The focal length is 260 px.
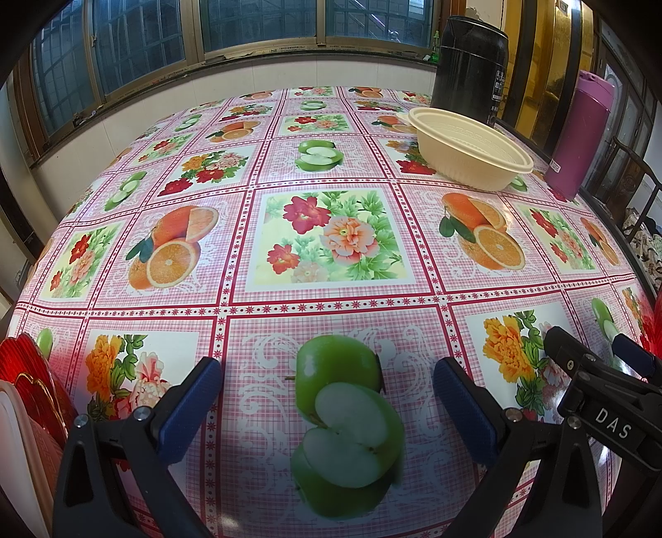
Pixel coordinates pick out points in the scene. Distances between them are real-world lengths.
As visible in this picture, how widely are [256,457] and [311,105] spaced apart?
1.645ft

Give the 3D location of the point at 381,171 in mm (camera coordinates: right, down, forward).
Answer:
(51, -106, 218)

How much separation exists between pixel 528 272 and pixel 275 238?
7.50 inches

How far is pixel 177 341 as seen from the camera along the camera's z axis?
4.72 inches

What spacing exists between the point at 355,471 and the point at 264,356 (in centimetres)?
6.8

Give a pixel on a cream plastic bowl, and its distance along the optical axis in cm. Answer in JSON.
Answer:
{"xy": [472, 149], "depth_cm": 16.2}

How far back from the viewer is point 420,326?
12.6 centimetres

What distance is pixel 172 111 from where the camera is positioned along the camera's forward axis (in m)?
0.45

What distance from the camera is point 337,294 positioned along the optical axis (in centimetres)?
13.8

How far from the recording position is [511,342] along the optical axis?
0.387 ft

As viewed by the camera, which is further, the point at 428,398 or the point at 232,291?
the point at 232,291

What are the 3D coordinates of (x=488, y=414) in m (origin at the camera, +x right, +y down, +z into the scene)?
(0.052, 0.042, 0.062)

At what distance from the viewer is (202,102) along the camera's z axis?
45.3 centimetres

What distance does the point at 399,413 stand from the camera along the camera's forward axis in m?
0.10

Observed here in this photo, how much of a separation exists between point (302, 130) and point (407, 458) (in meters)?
0.35

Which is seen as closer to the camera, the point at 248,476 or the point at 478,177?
the point at 248,476

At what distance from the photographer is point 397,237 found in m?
0.17

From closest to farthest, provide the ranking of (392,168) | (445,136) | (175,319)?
1. (175,319)
2. (445,136)
3. (392,168)

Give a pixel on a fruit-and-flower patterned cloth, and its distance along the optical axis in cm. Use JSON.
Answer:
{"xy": [331, 236], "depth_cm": 16.6}
